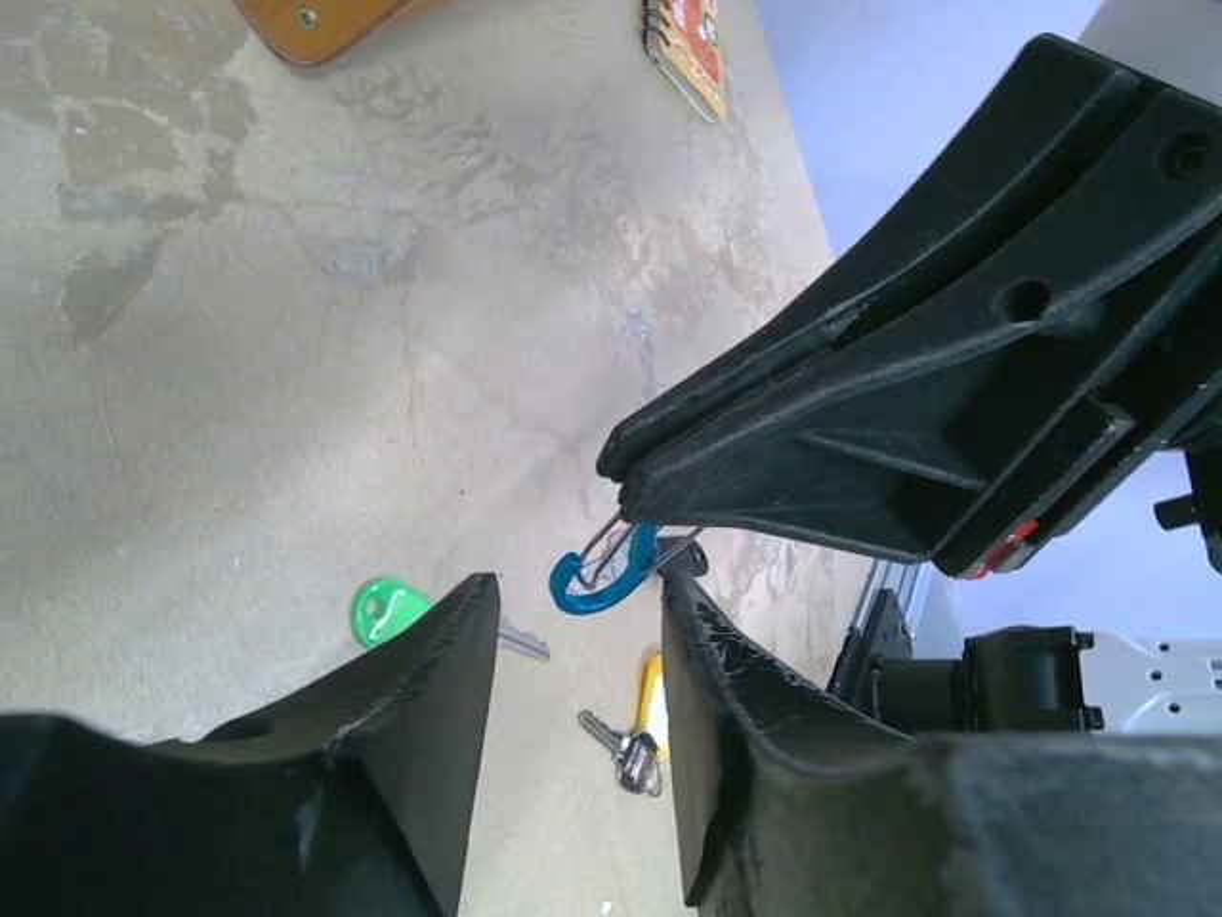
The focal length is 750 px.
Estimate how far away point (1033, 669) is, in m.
0.451
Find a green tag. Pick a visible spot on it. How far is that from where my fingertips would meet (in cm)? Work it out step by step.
Where the fingertips would meet: at (579, 590), depth ≈ 14.8 cm
Green tag: at (388, 606), depth ≈ 23.2 cm
Ahead = object depth - fingertip depth = 23.2 - 14.8 = 8.4 cm
Right of the fingertips ≈ -6.4 cm
Down from the fingertips ≈ 1.9 cm
Distance = √(ahead² + right² + down²) = √(8.4² + (-6.4)² + 1.9²) = 10.7 cm
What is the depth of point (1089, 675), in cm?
43.3
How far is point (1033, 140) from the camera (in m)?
0.136
